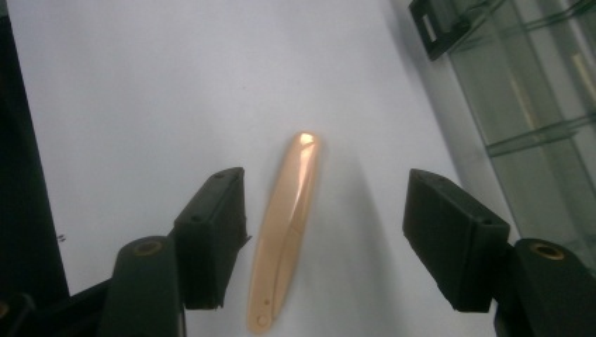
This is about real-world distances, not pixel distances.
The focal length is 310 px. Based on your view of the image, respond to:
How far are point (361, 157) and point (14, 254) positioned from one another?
0.494ft

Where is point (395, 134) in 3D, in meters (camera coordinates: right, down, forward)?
(0.043, -0.015, 0.133)

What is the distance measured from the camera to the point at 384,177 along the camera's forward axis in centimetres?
13.1

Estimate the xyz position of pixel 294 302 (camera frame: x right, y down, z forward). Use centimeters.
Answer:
(-0.1, 5.5, 12.6)

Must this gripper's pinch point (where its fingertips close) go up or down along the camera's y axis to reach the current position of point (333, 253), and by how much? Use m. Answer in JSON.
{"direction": "down", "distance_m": 0.027}

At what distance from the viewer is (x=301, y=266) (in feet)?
0.418

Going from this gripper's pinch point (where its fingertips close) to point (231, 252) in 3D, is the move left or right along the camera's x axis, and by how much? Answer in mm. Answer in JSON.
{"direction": "left", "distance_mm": 26}

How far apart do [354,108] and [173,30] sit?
8.9cm

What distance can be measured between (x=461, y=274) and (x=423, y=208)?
2.2 centimetres

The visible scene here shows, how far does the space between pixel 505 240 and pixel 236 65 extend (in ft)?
0.386

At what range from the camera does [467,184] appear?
0.431 ft

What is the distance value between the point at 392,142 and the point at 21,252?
163 mm

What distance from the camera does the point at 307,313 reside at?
0.126 m

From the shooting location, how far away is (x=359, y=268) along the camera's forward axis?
0.419 feet

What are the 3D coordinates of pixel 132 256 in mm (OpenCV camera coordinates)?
(-33, 18, 62)

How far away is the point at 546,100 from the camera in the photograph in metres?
0.135

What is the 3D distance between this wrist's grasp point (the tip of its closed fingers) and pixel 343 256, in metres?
0.034

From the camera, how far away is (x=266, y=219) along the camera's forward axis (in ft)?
0.418

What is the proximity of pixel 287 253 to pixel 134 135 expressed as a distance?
0.273 ft

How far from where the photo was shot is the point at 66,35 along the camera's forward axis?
5.33 inches

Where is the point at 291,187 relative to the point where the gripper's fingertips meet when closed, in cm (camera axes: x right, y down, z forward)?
(-1.1, -0.1, 1.6)

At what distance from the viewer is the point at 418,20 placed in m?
0.128
